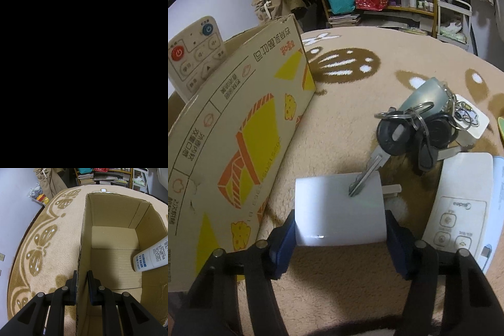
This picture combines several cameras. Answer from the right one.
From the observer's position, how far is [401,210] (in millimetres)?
114

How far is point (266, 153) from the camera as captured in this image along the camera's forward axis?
127 millimetres

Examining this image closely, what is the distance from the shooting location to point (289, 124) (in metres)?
0.154

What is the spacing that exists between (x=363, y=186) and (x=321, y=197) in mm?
29

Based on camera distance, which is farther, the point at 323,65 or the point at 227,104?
the point at 323,65

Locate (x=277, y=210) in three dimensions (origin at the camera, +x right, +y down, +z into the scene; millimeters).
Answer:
(-53, 39, 134)

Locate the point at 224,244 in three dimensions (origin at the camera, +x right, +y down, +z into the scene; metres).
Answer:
(-0.083, 0.055, 0.086)

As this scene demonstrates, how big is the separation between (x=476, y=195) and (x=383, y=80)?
0.165m

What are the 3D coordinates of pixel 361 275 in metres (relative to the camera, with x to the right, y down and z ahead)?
(0.019, 0.081, 0.099)

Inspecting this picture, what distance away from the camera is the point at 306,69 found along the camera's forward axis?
0.519 ft

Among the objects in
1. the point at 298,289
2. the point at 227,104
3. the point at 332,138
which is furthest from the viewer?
the point at 332,138

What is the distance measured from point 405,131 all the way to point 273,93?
0.363ft

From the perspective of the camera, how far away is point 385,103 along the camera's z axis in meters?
0.158

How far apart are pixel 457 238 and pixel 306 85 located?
20.7 centimetres

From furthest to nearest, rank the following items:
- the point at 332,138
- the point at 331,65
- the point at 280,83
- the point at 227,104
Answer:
the point at 331,65 > the point at 332,138 > the point at 280,83 > the point at 227,104

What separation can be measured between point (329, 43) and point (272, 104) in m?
0.245

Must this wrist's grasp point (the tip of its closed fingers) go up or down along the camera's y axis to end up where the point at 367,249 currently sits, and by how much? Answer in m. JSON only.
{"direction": "down", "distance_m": 0.021}

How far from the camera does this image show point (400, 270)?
63 mm

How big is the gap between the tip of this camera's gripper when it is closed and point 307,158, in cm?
6.2

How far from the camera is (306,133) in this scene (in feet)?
0.535

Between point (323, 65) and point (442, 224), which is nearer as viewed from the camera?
point (442, 224)

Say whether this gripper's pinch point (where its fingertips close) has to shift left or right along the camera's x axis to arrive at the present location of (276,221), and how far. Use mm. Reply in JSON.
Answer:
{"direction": "left", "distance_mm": 58}

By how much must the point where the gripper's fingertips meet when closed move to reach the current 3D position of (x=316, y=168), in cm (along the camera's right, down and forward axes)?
(-2.2, -3.9, 1.5)

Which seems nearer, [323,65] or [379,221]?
[379,221]

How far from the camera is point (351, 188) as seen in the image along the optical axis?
0.336 feet

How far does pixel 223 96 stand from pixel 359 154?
0.117 meters

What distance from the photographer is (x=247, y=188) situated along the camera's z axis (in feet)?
0.361
